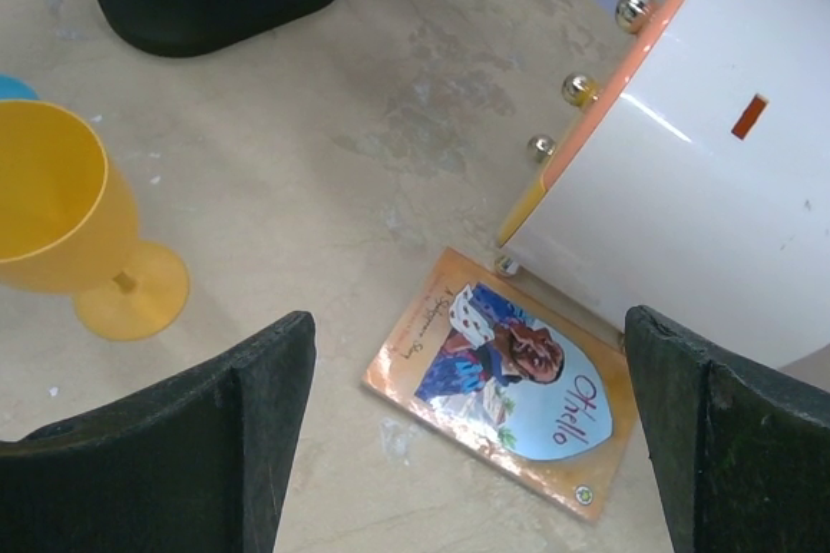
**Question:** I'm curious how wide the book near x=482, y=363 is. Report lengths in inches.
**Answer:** The width across the book near x=482, y=363 works out to 5.0 inches.

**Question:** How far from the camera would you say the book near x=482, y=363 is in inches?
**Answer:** Seen from the camera, the book near x=482, y=363 lies at a depth of 16.9 inches.

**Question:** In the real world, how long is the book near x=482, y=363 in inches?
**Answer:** Lengthwise, the book near x=482, y=363 comes in at around 7.8 inches.

